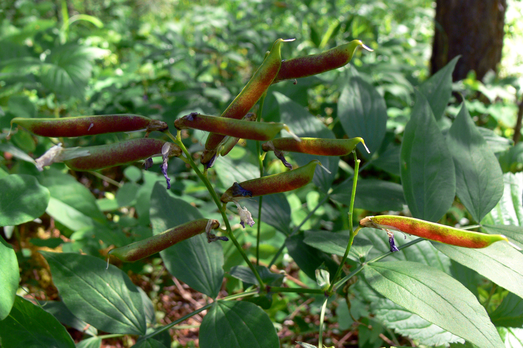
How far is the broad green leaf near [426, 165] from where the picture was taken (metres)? around 0.187 metres
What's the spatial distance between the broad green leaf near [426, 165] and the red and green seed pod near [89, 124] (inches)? around 5.1 inches
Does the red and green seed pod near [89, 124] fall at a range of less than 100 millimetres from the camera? no
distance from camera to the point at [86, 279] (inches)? around 7.4 inches
